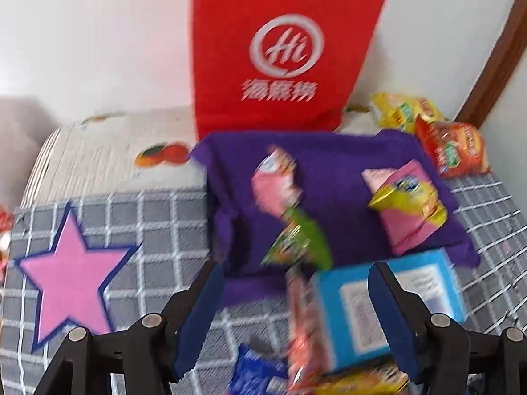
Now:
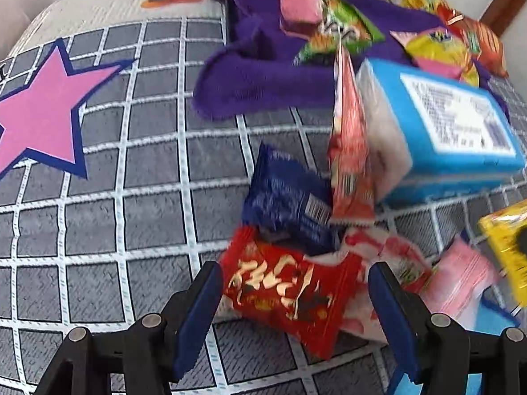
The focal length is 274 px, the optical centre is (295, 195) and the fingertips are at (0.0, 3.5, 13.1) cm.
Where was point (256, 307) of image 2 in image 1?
out of view
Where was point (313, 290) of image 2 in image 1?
out of view
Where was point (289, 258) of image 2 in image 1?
out of view
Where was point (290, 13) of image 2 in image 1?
[260, 200]
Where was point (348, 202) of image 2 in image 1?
[298, 384]
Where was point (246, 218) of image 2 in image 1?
[231, 393]
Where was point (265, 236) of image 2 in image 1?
out of view
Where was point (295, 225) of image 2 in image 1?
out of view
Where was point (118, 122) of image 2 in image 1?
[137, 310]
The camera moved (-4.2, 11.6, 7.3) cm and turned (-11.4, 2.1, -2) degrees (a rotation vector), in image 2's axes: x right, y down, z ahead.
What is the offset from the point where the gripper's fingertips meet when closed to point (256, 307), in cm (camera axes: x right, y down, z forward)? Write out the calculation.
In image 1: out of view, so can't triangulate
Depth ≈ 11.6 cm
Right of the camera ≈ -1.8 cm
Down from the camera ≈ 5.0 cm
Offset = (right, down, depth) − fingertips = (-1.8, 5.0, 11.6) − (0.0, 3.5, 13.1) = (-1.8, 1.5, -1.5) cm
Between the fingers? maybe
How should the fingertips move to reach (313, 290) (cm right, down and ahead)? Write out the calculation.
In image 1: out of view, so can't triangulate
Depth ≈ 11.9 cm
Right of the camera ≈ 0.8 cm
Down from the camera ≈ 4.3 cm
Offset = (right, down, depth) − fingertips = (0.8, 4.3, 11.9) − (0.0, 3.5, 13.1) = (0.8, 0.8, -1.2) cm
Between the fingers? yes
